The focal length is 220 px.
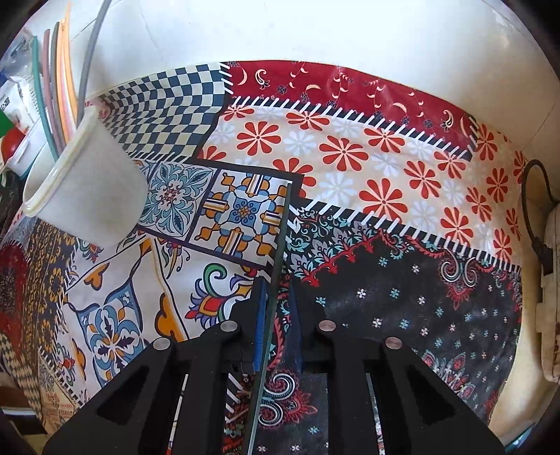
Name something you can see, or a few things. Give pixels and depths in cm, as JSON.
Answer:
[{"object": "thin dark green chopstick", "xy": [280, 245], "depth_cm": 13.9}]

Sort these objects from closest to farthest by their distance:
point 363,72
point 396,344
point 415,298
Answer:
point 396,344, point 415,298, point 363,72

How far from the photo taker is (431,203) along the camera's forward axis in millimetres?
139

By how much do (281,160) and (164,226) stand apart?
10.6 cm

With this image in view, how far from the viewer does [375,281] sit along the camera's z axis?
12.5 cm

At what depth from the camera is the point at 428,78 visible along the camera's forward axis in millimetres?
116

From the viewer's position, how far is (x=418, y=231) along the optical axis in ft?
0.434

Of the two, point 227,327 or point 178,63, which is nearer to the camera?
point 227,327

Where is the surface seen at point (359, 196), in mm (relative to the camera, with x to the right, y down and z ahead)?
(62, -25, 146)

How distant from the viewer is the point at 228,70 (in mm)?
170

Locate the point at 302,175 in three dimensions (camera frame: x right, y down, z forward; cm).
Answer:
(2.2, -4.2, 15.7)

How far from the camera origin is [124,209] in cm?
13.9

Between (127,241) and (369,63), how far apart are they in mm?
259

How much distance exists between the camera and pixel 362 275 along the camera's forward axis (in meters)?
0.127

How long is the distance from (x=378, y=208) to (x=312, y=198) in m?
0.049

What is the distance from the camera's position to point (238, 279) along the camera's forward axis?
0.442 ft

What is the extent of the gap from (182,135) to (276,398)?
0.771ft

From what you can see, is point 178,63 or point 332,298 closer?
point 332,298
